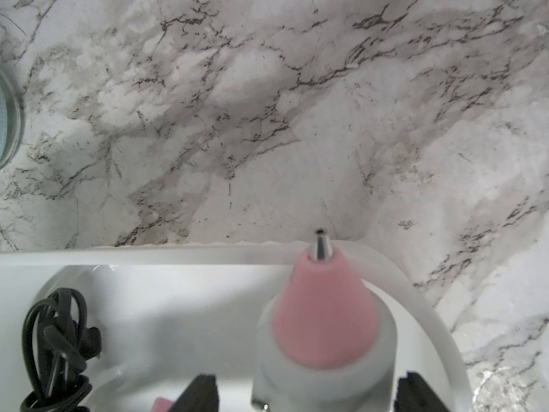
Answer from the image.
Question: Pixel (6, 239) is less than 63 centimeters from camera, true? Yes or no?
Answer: yes

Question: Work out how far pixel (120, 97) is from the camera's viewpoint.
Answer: 21.1 centimeters

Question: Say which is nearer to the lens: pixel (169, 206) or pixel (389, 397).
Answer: pixel (389, 397)

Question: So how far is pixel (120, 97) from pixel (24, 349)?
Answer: 14.1 centimeters

